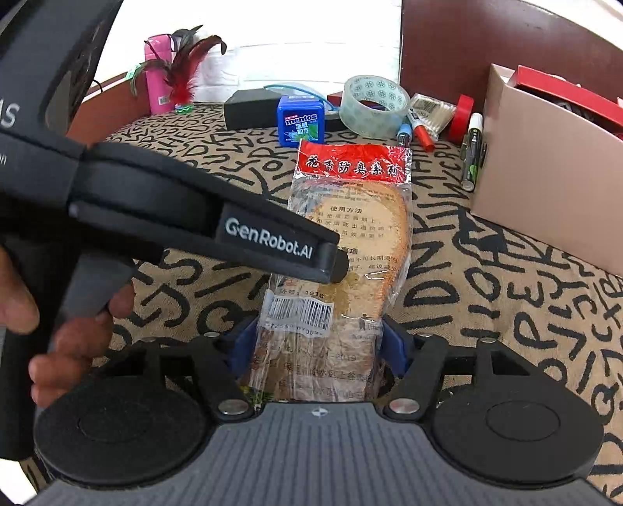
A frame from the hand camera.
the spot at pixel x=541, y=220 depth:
7.6 in
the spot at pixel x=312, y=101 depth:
11.9 in
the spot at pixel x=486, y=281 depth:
7.0 in
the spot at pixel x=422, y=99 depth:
14.7 in
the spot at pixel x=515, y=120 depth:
6.2 in
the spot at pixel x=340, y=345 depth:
4.4 in
